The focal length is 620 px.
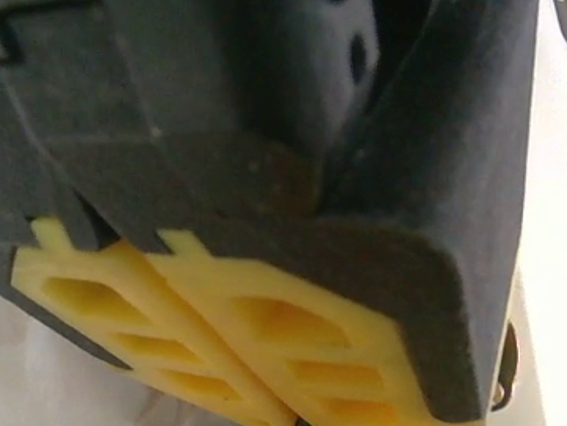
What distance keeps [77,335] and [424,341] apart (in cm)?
4.5

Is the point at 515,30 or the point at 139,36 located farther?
the point at 515,30

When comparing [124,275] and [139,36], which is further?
[124,275]

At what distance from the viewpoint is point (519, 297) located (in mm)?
114

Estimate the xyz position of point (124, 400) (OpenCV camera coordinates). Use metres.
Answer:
(-0.038, 0.045, 0.145)

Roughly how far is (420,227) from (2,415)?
0.119 metres

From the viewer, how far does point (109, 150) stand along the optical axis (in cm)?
3.9

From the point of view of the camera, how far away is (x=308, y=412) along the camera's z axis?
0.250ft

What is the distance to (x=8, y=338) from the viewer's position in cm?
13.2

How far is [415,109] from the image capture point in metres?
0.043

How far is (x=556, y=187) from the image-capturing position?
13.9 cm

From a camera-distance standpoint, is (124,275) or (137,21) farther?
(124,275)

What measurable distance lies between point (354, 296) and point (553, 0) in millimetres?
159

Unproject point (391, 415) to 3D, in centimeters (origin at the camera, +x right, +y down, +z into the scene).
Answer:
(1.3, 2.4, 7.1)

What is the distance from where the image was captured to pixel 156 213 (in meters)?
0.043

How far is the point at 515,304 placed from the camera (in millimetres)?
114

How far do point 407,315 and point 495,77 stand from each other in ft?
0.065

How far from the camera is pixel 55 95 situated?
0.037m

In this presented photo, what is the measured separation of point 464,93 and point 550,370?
86 millimetres

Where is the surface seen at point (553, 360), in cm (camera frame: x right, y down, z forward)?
(5.2, 2.8, 11.5)

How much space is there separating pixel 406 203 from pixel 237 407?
58mm
